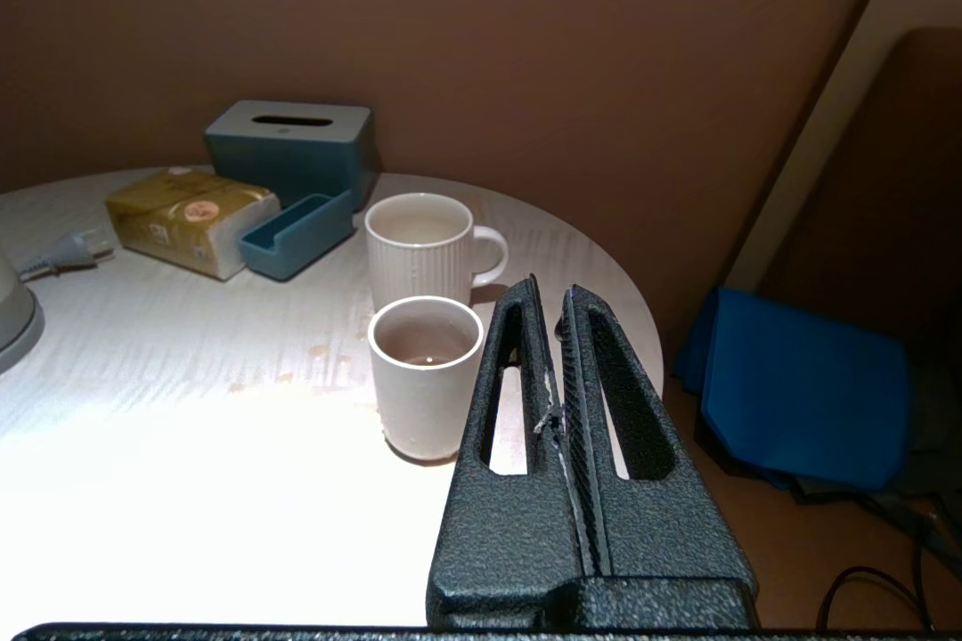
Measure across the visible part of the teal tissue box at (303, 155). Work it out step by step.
Real span ≈ 18.9 cm
Opposite edges: (208, 150), (378, 159)
Span in the image = √((378 - 208)² + (159 - 150)²) = 170 px
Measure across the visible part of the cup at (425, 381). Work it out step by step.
Real span ≈ 11.3 cm
Opposite edges: (425, 296), (425, 459)
Span in the image = 459 - 296 = 163 px
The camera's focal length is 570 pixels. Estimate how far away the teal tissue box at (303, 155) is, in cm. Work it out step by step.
Distance = focal length · real span / span in the image = 570 · 18.9 / 170 = 63.4 cm
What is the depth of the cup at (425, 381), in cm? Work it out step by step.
Distance = focal length · real span / span in the image = 570 · 11.3 / 163 = 39.5 cm
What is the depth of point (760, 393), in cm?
78.2
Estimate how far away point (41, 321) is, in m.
0.500
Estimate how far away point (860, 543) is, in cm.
73.3
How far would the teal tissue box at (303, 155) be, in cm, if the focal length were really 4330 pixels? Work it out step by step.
Distance = focal length · real span / span in the image = 4330 · 18.9 / 170 = 481.4 cm
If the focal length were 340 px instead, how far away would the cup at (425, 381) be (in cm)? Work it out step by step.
Distance = focal length · real span / span in the image = 340 · 11.3 / 163 = 23.6 cm
